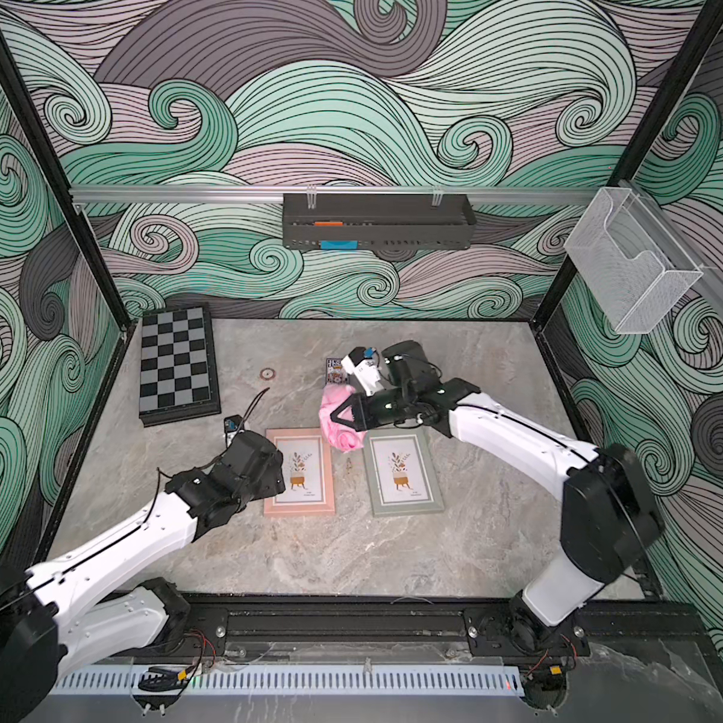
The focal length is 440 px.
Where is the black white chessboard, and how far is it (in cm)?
(178, 375), 107.0 cm
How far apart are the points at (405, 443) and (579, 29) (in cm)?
82.1
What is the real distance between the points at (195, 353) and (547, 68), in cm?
95.1
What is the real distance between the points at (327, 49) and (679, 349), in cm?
84.4
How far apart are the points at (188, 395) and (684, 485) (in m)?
1.014
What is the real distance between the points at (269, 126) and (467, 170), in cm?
43.3
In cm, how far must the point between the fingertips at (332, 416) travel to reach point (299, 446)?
17.7
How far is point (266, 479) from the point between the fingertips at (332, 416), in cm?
18.1
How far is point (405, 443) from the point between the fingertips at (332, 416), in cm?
22.3
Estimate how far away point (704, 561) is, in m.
0.758
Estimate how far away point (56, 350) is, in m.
0.961
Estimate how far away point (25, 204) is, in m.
0.861
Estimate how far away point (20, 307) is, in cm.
84.0
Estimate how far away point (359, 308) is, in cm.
124.4
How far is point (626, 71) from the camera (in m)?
0.798
